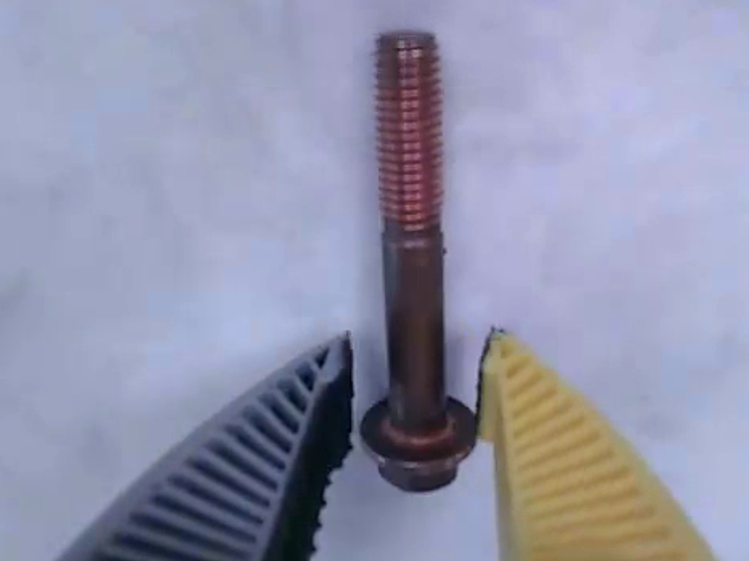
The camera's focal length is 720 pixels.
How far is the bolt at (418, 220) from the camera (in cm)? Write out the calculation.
Physical span ~ 7.6 cm
Edge pixels: (418, 32), (418, 492)
Span in the image = 492 - 32 = 460 px
Depth = focal length * physical span / span in the image = 720 * 7.6 / 460 = 11.9 cm
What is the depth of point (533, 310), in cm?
13.3
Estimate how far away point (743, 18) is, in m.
0.114
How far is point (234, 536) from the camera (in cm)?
8.5
